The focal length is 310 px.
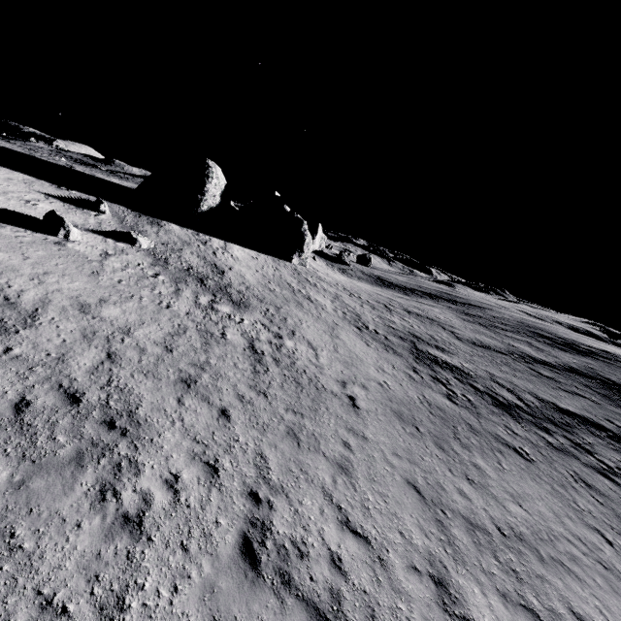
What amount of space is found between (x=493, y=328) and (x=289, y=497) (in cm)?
4559

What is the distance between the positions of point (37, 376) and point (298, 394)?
838cm

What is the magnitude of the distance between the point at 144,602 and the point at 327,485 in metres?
4.93

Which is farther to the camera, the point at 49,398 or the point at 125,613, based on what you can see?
the point at 49,398

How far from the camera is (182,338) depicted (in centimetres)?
1351

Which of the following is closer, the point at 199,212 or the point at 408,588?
the point at 408,588

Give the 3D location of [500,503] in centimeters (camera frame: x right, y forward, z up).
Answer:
(648, 1061, -658)

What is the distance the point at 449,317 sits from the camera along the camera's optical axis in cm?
4466

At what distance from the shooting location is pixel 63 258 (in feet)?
49.7

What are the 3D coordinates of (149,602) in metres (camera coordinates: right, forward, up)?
(-2.64, 5.10, -4.79)

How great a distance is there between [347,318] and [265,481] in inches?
748

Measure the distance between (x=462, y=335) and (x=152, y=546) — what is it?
1386 inches

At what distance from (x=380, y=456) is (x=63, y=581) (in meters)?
8.78

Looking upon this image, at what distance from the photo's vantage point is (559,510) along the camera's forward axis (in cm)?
1121

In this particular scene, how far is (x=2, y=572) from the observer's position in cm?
475

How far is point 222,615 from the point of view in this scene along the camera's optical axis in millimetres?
5273

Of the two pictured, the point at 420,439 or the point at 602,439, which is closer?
the point at 420,439

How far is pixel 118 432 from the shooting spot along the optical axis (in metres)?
7.87

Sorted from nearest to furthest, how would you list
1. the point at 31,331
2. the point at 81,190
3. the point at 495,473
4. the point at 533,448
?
the point at 31,331, the point at 495,473, the point at 533,448, the point at 81,190

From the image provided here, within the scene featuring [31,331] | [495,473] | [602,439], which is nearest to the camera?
[31,331]

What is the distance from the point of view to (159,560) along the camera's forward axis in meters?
5.68

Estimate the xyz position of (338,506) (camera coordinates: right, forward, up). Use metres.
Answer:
(0.74, 8.28, -5.21)

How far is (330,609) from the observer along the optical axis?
5.93 meters
